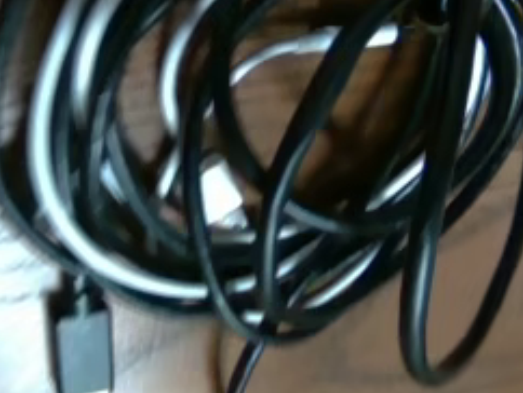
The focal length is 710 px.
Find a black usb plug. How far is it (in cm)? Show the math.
Location: (83, 357)
Edges: (55, 358), (111, 358)
Apparent size = 111 - 55 = 56 px
Real size: about 1.4 cm
Depth = focal length * real size / apparent size = 710 * 1.4 / 56 = 17.7 cm
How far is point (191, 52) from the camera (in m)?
0.144
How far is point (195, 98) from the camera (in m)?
0.139
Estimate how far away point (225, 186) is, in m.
0.161
